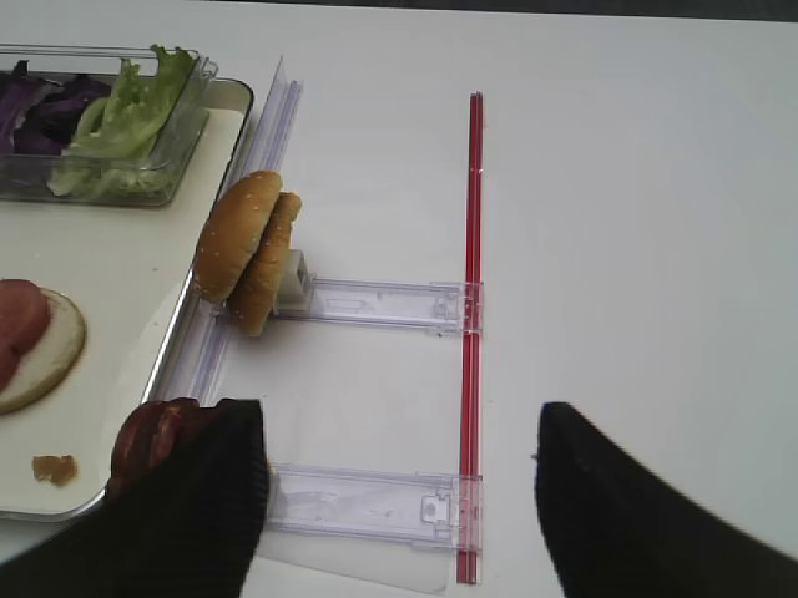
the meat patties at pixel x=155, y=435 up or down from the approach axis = down
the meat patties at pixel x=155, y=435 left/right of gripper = left
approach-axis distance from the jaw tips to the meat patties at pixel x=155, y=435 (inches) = 5.7
